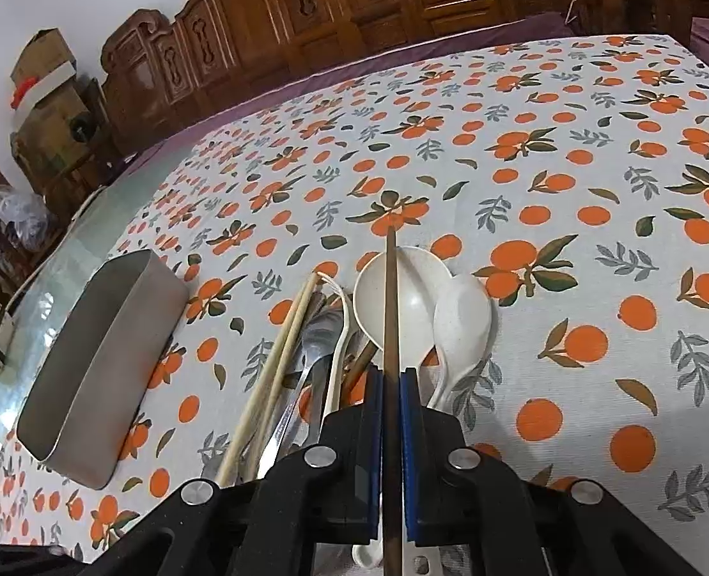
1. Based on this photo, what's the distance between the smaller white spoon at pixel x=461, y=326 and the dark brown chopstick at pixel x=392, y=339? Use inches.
2.2 inches
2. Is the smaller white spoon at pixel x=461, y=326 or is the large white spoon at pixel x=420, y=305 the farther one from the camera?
the large white spoon
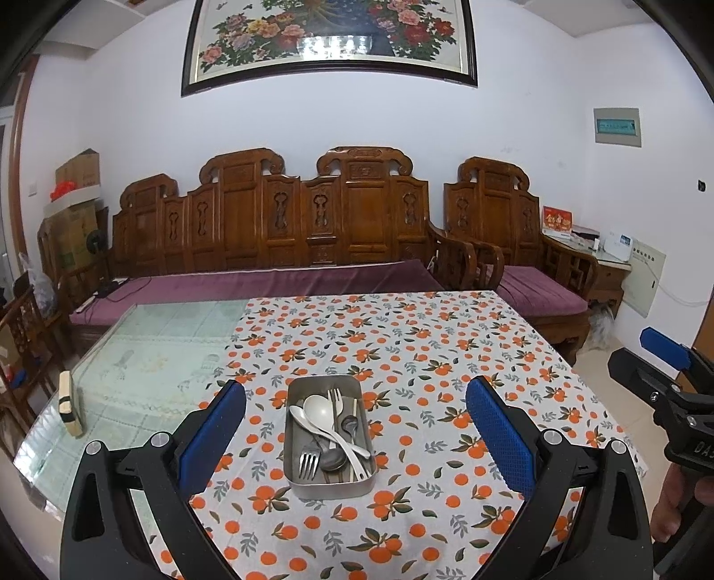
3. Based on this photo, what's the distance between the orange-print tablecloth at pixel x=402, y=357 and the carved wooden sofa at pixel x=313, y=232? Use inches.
40.8 inches
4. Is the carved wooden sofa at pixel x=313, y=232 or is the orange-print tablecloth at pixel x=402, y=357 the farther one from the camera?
the carved wooden sofa
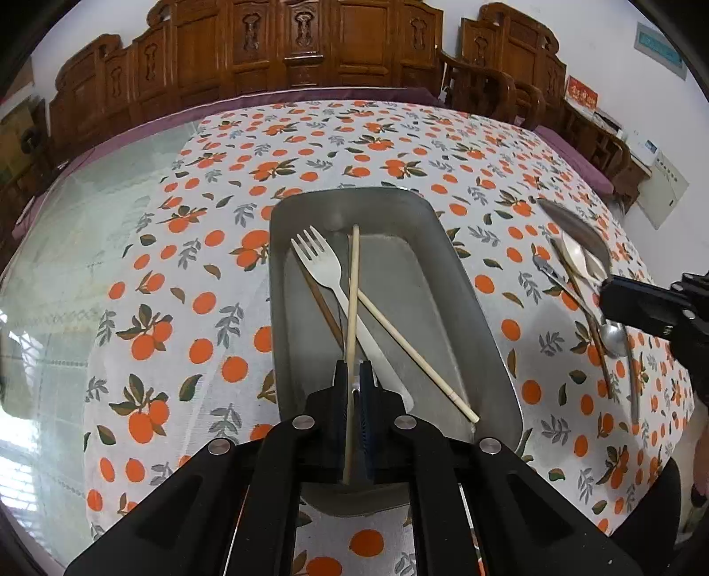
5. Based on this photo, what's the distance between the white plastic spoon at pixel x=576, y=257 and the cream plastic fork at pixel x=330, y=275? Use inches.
11.6 inches
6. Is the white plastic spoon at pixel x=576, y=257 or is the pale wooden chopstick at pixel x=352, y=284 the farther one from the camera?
the white plastic spoon
